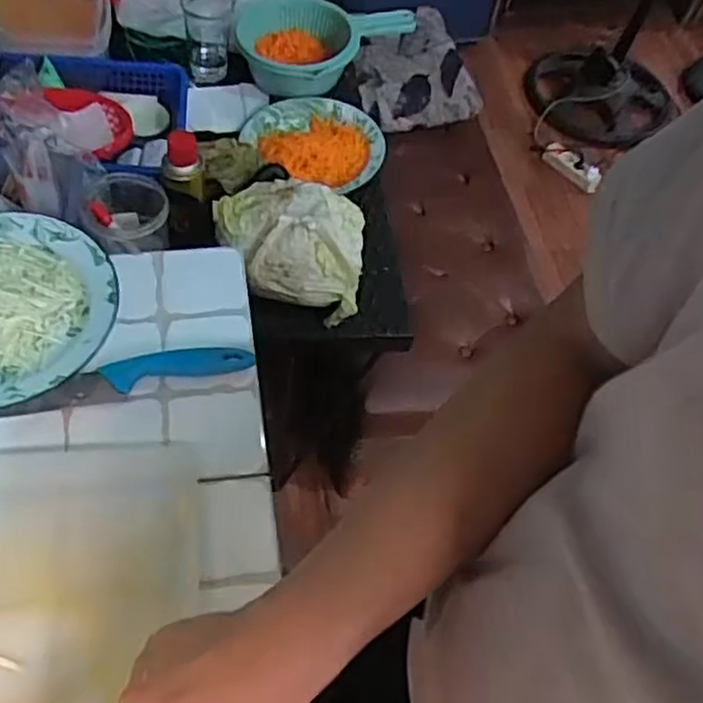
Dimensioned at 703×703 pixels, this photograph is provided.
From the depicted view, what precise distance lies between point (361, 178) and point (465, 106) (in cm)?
66.5

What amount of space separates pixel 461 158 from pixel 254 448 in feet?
3.624

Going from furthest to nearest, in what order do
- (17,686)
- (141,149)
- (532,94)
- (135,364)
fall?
1. (532,94)
2. (141,149)
3. (135,364)
4. (17,686)

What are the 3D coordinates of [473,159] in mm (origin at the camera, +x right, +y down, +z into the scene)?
(255, -411, 1548)

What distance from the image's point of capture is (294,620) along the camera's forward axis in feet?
1.306

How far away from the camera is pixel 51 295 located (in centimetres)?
62.6

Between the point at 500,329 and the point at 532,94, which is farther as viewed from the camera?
the point at 532,94

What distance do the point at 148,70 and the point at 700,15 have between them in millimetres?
1971

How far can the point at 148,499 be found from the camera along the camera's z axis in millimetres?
557

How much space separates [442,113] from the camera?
154.5 cm

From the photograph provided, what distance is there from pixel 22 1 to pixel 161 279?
0.560 m

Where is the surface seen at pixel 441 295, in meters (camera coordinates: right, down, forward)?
(0.160, -0.103, 1.323)

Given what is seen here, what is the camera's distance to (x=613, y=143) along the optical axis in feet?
7.018

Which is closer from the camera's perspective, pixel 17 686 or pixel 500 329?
pixel 17 686

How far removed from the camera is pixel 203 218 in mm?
838

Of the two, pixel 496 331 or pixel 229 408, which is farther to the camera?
pixel 496 331

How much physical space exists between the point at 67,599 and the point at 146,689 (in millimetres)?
145

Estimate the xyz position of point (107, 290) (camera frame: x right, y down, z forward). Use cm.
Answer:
(-22.4, -5.6, 63.0)

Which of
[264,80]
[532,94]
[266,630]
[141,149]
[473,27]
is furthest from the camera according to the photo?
[473,27]

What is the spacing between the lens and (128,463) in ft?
1.871

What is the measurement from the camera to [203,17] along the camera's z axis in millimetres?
1045

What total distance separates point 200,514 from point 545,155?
1.851 metres

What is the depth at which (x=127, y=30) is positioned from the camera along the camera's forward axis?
108.4 cm
